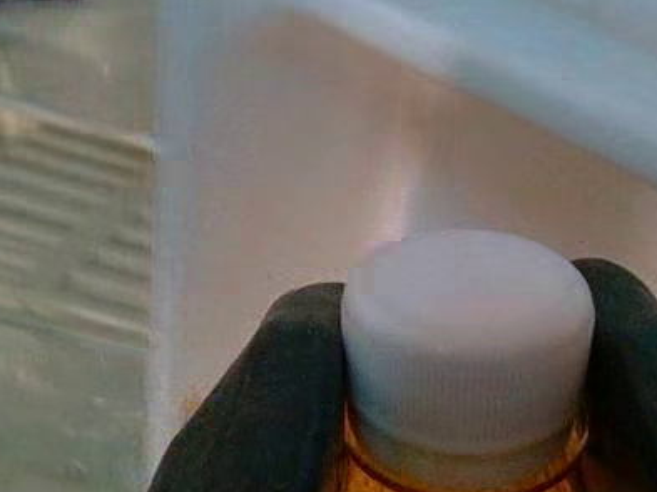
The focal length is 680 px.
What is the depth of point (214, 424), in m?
0.064
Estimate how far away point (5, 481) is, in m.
0.610
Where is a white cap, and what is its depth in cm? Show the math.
Pixel: (468, 327)
Edges: (345, 343), (589, 343)
Size in pixels = 589 − 345 = 244 px
Actual size ≈ 2.6 cm
Depth = focal length × actual size / size in pixels = 680 × 2.6 / 244 = 7.2 cm
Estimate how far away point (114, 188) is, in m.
0.598
